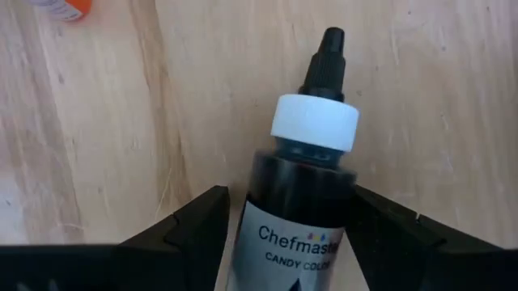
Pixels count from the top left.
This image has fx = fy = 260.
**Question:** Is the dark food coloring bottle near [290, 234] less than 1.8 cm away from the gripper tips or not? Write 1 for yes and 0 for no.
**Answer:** 0

